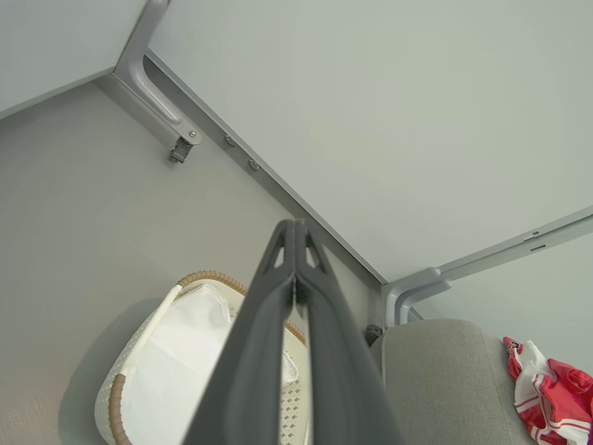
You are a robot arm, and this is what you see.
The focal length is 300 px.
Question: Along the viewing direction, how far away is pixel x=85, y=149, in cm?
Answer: 57.2cm.

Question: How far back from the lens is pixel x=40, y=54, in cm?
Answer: 39.4cm.

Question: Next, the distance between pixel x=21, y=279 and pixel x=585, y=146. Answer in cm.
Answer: 107.4cm.

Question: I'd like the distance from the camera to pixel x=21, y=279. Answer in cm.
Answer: 40.1cm.

